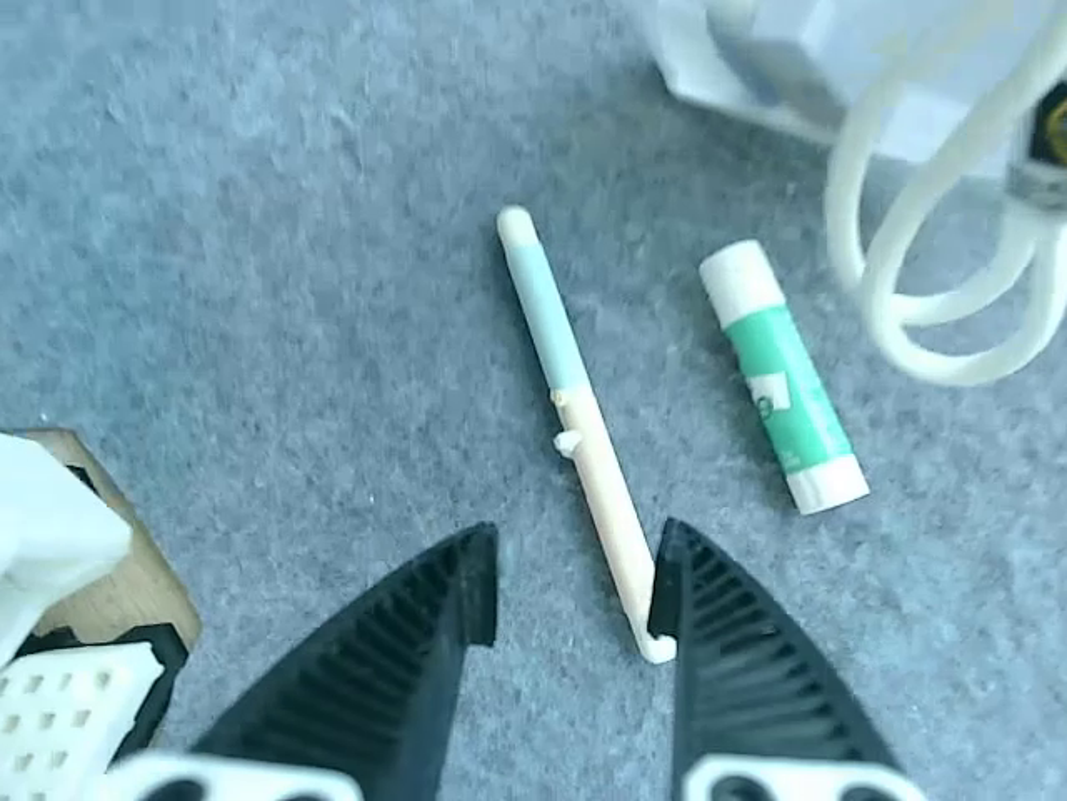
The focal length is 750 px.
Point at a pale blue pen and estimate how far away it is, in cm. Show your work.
Position in the image: (584, 441)
Endpoints: (502, 211), (660, 661)
Size in pixels = sqrt((660 - 502)**2 + (661 - 211)**2) = 477 px
Physical size ~ 14.2 cm
Distance = focal length * physical size / size in pixels = 750 * 14.2 / 477 = 22.3 cm
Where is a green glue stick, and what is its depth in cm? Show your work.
Position in the image: (824, 476)
Endpoints: (727, 247), (836, 505)
Size in pixels = sqrt((836 - 727)**2 + (505 - 247)**2) = 280 px
Physical size ~ 8.1 cm
Distance = focal length * physical size / size in pixels = 750 * 8.1 / 280 = 21.7 cm
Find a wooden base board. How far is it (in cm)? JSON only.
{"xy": [142, 593], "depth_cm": 21.9}
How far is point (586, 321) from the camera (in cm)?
23.6
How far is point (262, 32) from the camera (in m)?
0.259
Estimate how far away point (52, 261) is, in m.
0.237
